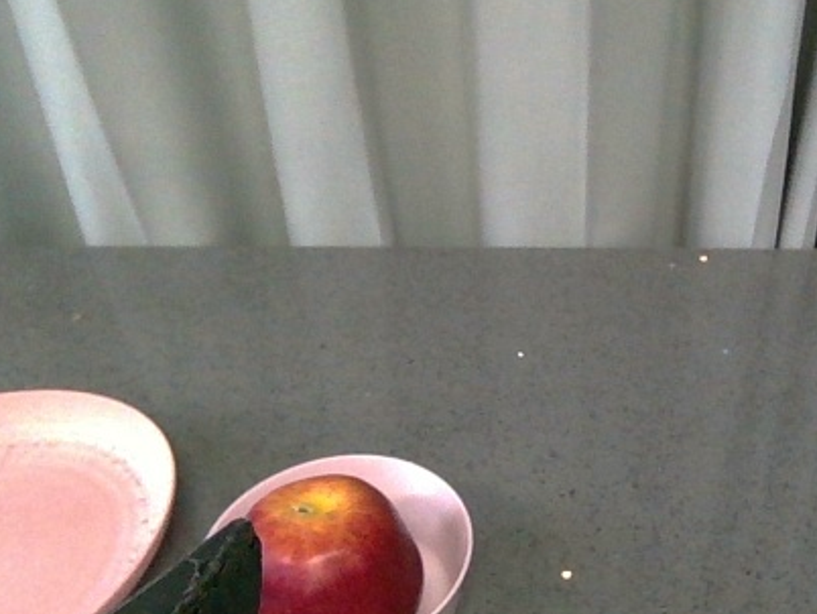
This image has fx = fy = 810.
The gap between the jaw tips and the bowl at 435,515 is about 32 centimeters.
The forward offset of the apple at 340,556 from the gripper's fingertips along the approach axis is 17 centimeters.
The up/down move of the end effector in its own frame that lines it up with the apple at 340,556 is 17 centimeters down.
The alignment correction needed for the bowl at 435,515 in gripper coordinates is 6 centimeters left and 20 centimeters down.
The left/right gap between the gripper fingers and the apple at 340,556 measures 9 centimeters left.
